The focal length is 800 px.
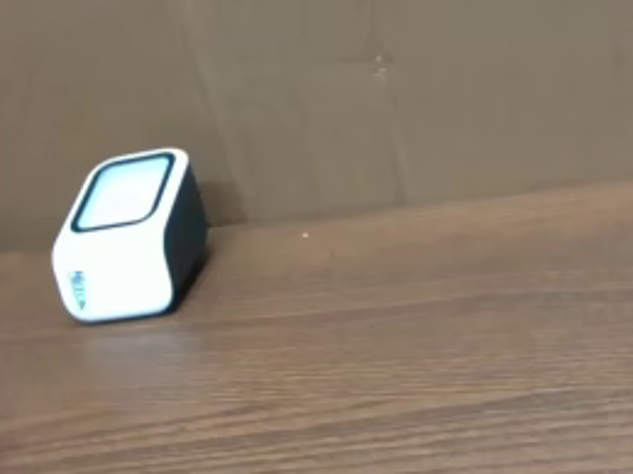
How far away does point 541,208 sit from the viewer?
58.6cm

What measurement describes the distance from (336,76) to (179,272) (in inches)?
7.69

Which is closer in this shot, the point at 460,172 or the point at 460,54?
the point at 460,54

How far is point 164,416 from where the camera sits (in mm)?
470

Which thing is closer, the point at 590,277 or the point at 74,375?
the point at 590,277

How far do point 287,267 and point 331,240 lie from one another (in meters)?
0.047

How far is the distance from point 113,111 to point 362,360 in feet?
1.203

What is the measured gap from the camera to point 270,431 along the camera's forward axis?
431 mm

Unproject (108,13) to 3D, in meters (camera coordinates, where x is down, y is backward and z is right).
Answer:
(-0.185, -0.666, -0.170)

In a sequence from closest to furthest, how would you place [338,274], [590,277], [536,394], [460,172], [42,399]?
[536,394] → [590,277] → [42,399] → [338,274] → [460,172]

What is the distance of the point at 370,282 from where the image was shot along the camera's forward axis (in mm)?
551

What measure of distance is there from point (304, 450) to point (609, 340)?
17.4 cm

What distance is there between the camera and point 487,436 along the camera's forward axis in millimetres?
380

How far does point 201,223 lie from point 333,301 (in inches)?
6.54

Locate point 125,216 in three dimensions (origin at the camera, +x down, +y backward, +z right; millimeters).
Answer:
(-15, -593, -139)

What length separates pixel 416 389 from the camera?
16.82 inches

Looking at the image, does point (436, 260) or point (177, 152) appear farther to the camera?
point (177, 152)

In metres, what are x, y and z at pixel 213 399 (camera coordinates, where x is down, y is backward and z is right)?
(0.096, -0.472, -0.059)

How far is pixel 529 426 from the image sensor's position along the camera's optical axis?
377 mm

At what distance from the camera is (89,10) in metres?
0.670

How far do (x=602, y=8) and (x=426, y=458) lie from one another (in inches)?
13.72

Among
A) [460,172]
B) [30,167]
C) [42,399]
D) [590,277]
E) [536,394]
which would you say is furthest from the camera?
[30,167]

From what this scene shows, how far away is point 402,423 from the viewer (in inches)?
15.94
